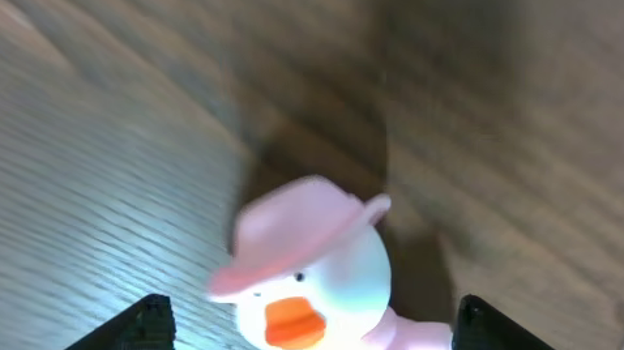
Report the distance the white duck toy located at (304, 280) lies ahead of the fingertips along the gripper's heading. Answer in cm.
1.9 cm

